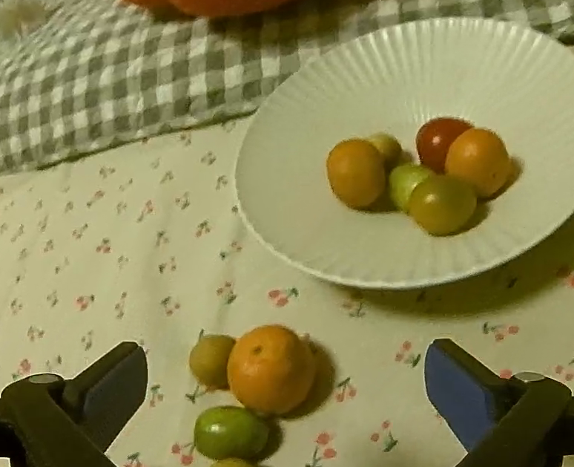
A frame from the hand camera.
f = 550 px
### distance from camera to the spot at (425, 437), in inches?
Depth: 9.0in.

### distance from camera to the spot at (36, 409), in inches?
Depth: 3.2in.

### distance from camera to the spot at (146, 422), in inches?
Depth: 11.3in.

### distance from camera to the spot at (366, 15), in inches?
Depth: 15.4in.

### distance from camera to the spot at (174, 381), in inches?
Depth: 11.7in.

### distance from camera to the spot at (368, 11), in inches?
Depth: 15.4in.

